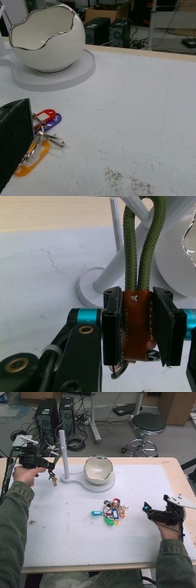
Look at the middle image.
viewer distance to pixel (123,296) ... 99 millimetres
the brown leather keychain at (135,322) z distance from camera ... 94 millimetres
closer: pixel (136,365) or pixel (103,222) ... pixel (136,365)
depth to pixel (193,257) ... 295 millimetres
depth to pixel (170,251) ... 219 millimetres
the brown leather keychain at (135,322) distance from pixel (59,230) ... 212 millimetres
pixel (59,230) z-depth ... 261 millimetres
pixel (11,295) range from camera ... 209 millimetres
